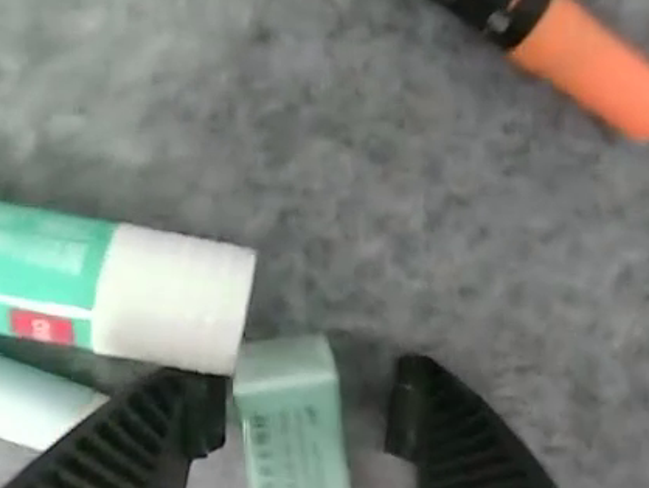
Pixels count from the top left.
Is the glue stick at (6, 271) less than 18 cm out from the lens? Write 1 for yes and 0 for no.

1

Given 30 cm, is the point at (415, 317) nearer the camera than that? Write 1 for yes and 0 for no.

1

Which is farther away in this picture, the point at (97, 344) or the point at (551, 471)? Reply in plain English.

The farther one is the point at (551, 471).

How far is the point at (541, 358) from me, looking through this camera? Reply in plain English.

I'd estimate 12.2 cm.

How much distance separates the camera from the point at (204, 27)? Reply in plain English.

About 10.4 cm from the camera.

